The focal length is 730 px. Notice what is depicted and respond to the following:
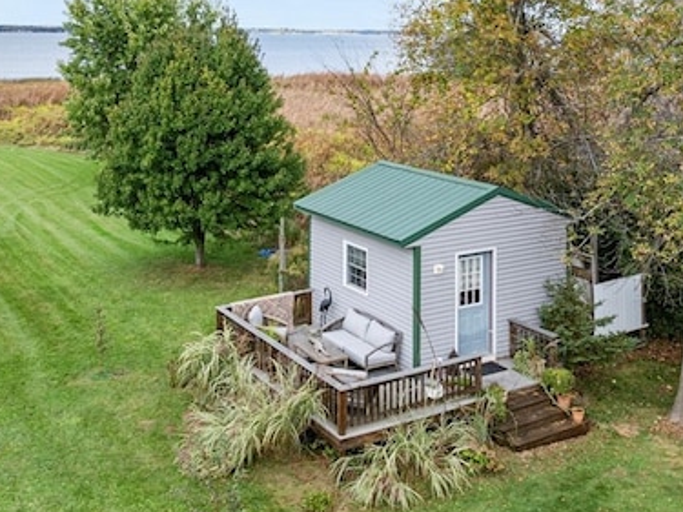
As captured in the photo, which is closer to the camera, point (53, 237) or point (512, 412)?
point (512, 412)

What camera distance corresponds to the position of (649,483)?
8.90 m

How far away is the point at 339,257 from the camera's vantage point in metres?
11.8

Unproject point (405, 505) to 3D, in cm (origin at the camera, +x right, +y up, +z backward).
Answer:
(66, -265, -815)

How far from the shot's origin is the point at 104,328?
43.4ft

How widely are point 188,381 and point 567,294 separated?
589 cm

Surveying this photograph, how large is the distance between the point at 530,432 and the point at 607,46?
22.9 ft

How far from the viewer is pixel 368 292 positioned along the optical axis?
1131 centimetres

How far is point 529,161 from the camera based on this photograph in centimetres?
1420

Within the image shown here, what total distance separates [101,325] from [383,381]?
5.98 m

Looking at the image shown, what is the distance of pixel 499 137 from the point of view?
13.8 meters

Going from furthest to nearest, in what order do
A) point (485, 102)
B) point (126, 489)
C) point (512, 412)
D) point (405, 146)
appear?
point (405, 146)
point (485, 102)
point (512, 412)
point (126, 489)

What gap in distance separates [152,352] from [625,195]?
25.5 ft

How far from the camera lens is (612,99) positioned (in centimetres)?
1091

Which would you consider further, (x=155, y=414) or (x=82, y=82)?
(x=82, y=82)

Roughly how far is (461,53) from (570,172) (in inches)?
123

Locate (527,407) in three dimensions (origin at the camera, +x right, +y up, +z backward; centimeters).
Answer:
(246, -199, -1015)

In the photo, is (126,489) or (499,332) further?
(499,332)

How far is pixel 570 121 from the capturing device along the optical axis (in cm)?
1389

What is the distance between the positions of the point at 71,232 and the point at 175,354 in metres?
9.01

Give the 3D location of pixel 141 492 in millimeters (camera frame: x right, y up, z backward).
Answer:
(-2268, -2647, -8352)

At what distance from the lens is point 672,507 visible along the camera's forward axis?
8429mm

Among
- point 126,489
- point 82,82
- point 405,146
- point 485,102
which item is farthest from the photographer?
point 82,82
